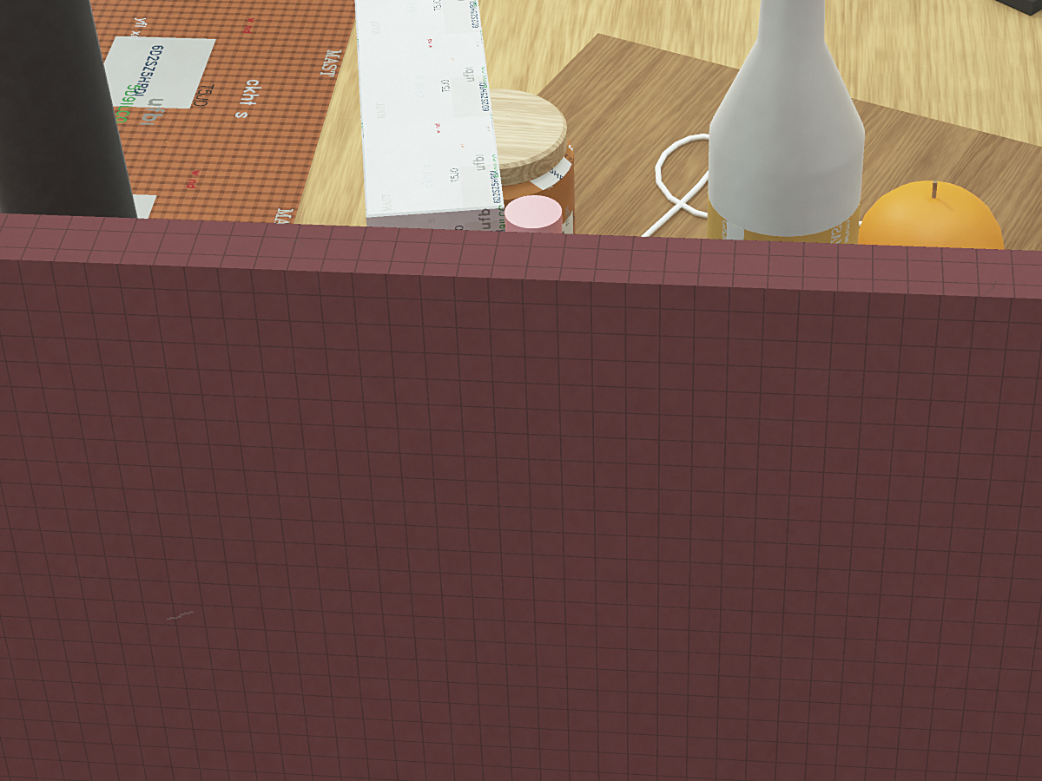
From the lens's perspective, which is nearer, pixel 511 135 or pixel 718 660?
pixel 718 660

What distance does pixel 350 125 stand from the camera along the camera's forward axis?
1584 mm

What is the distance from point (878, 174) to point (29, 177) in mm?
700

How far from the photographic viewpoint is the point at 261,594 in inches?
27.63

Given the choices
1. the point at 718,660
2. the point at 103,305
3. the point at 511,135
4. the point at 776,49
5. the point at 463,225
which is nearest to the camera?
the point at 103,305

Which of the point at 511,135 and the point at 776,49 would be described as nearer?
the point at 776,49

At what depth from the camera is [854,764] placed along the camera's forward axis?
0.720 m

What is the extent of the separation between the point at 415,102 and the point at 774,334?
0.471 m

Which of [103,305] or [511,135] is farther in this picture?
[511,135]

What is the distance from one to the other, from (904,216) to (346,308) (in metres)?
0.775

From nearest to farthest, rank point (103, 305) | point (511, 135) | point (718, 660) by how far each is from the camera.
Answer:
point (103, 305)
point (718, 660)
point (511, 135)

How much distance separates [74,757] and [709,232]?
583 mm

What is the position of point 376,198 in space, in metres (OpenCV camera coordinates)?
(-0.059, -0.078, 1.015)

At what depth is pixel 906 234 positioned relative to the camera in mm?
1358

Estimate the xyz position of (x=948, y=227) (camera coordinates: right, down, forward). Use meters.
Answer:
(0.232, -0.088, 1.356)

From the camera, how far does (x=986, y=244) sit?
136.2cm

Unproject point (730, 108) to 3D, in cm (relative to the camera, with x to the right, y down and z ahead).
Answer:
(10.1, -13.6, 120.8)

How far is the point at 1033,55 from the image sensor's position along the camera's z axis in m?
1.623

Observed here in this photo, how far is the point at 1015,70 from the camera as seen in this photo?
1610 mm

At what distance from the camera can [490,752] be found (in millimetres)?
733

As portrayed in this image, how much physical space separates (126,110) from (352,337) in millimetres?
2204

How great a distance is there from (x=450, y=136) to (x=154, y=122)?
1769mm

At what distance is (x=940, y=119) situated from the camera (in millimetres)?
1568
